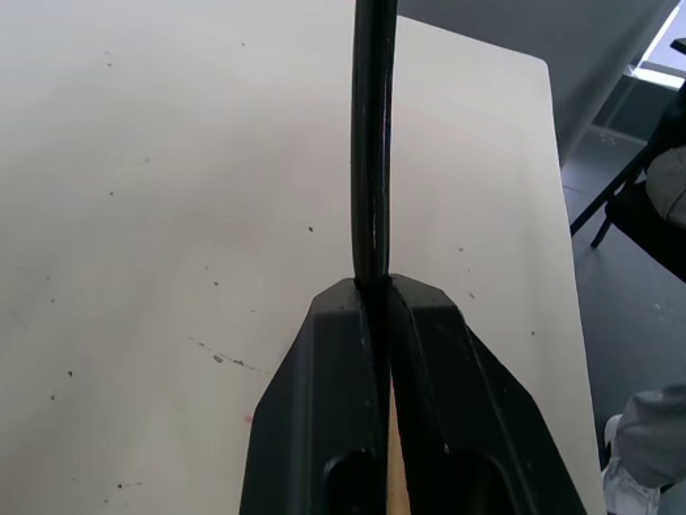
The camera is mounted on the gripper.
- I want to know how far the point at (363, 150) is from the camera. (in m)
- 0.090 metres
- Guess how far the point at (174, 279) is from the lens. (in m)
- 0.236 metres
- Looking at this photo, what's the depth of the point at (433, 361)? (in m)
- 0.069 metres
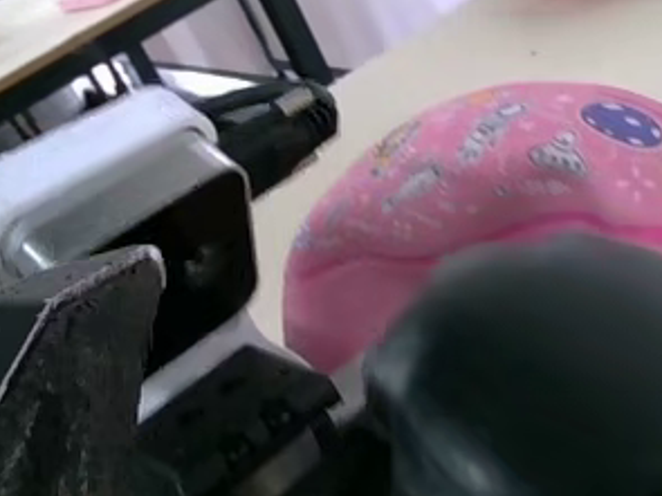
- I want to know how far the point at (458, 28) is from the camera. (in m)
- 0.835 metres
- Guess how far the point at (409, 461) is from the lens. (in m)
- 0.079 metres
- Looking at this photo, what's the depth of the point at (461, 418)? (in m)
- 0.076 metres
